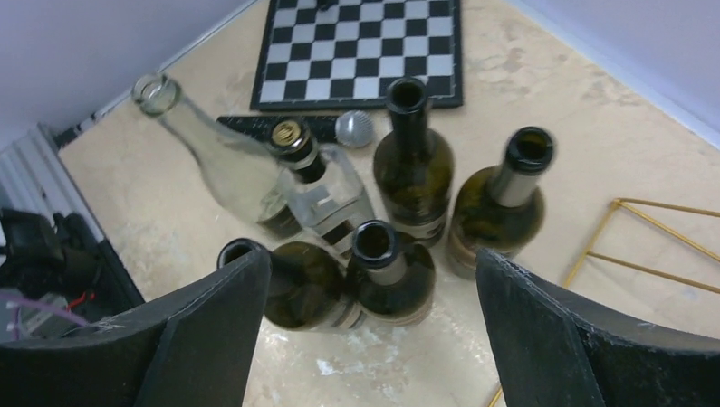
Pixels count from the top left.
Query: How far away from the viewer does the spot at (389, 69) sit? Answer in cm.
Result: 58.4
Query: From the camera, how far is the spot at (657, 400)? Answer in cm.
Result: 5.4
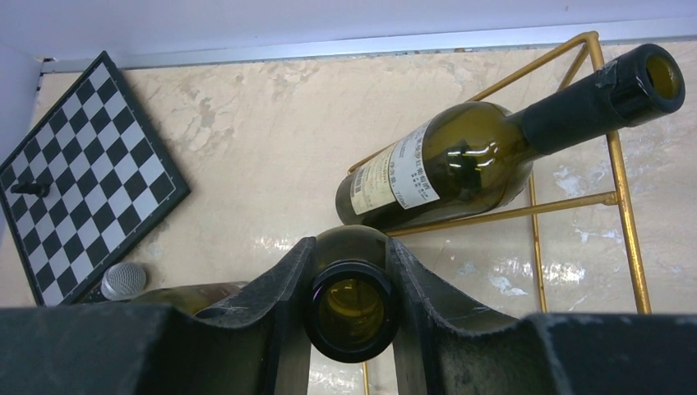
Query: How far away from the viewer does the spot at (19, 143) sit? Answer in cm.
Result: 67.1
Query: From the camera, how far is the spot at (172, 339)? Answer in cm.
Result: 3.7
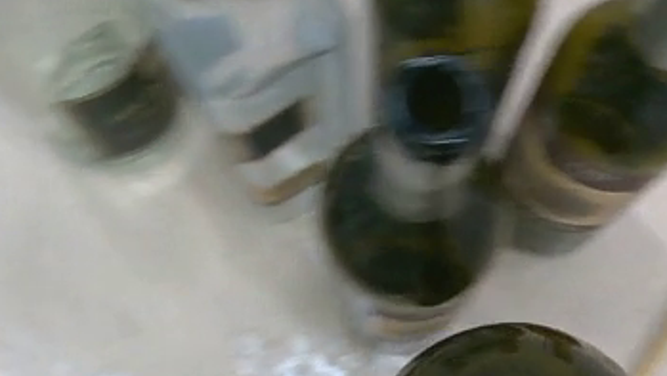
Query: How far away from the viewer does the spot at (429, 77) sit? Answer in cm.
Result: 21.8
Query: From the camera, how far is the spot at (392, 210)? Answer in cm.
Result: 27.8
